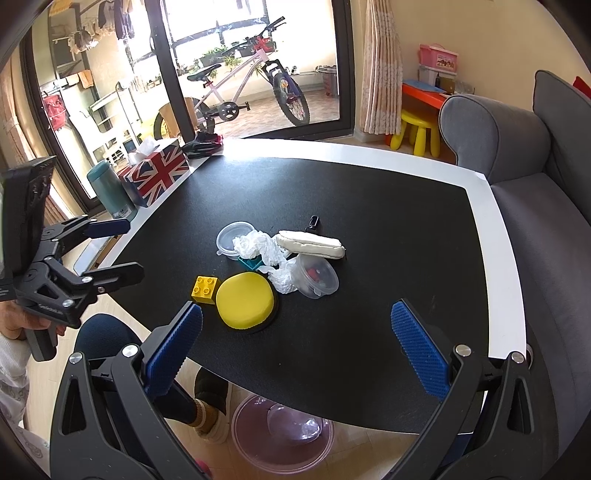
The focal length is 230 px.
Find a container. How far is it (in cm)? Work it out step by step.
Position in the image: (314, 277)
Edges: (291, 273), (338, 282)
Apparent span = sqrt((338 - 291)^2 + (282 - 273)^2) = 48 px
Physical span: about 5.6 cm
Distance from the camera = focal length * physical span / apparent span = 230 * 5.6 / 48 = 26.8 cm
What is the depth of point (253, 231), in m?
0.296
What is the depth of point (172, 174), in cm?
50.0
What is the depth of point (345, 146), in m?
0.516
